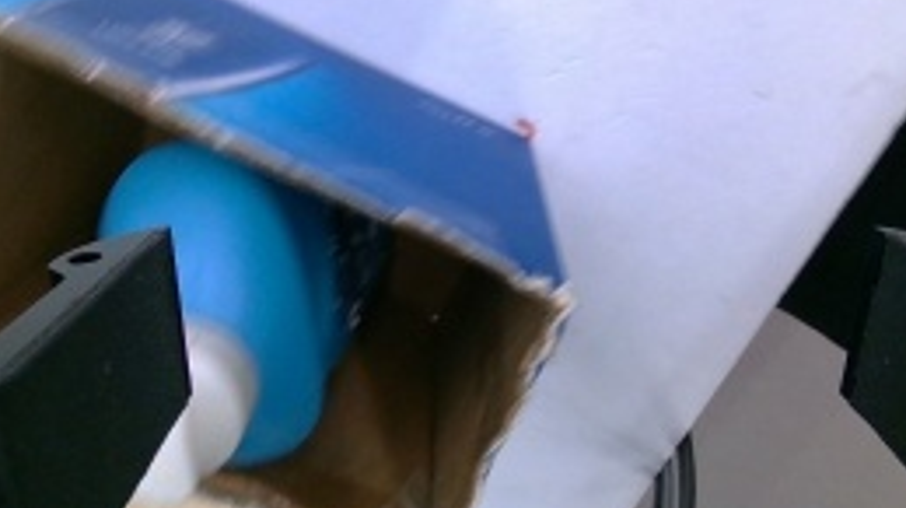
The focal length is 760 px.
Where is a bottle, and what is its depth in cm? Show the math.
Pixel: (271, 296)
Opposite edges: (220, 160), (269, 461)
Span in the image = sqrt((269 - 220)^2 + (461 - 160)^2) = 305 px
Real span ≈ 7.8 cm
Depth = focal length * real span / span in the image = 760 * 7.8 / 305 = 19.4 cm
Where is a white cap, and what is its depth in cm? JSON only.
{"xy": [204, 436], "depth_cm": 16.5}
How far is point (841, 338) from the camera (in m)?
0.462
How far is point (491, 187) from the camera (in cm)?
22.7
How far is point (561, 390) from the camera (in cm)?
37.1
